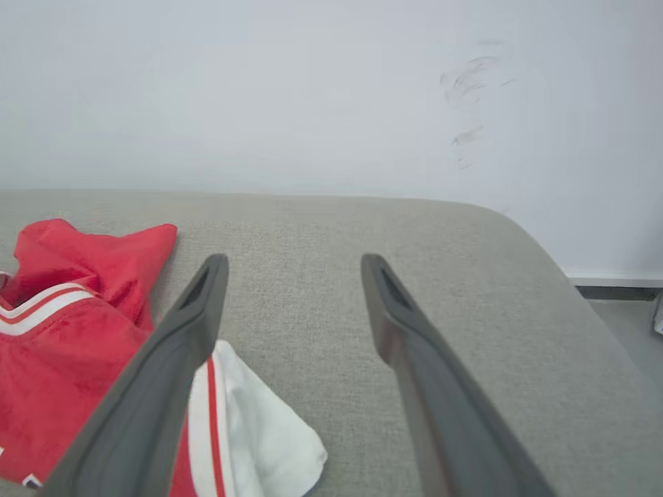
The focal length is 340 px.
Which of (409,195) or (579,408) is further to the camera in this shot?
(409,195)

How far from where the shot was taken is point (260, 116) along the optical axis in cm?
56.2

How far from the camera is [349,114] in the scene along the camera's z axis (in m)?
0.563

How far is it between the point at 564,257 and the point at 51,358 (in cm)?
86.1

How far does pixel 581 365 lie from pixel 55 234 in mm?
449

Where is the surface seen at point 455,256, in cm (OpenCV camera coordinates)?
(12.2, 0.8, 35.1)

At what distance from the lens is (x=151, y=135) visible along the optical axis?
0.574 m

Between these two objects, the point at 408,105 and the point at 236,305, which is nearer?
the point at 236,305

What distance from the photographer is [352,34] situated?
49.7cm

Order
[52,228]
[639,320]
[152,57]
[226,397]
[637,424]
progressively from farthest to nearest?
[639,320] > [152,57] > [52,228] > [637,424] > [226,397]

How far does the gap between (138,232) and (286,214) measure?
0.163m

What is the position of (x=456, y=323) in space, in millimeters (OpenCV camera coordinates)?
(98, 59, 279)

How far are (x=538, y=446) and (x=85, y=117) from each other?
749 mm

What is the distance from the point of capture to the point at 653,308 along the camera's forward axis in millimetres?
798

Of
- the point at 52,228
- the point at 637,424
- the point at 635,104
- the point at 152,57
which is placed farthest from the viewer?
the point at 635,104

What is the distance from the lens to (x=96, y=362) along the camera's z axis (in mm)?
182

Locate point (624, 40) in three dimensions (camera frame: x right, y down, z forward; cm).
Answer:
(42.5, -30.2, 50.9)

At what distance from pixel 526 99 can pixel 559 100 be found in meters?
0.052

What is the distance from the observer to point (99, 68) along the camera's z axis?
507 mm

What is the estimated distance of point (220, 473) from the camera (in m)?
0.144

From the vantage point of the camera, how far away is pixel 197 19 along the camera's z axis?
47.7cm

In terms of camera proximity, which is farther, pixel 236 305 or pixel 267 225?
pixel 267 225

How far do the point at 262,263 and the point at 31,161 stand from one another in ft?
2.070
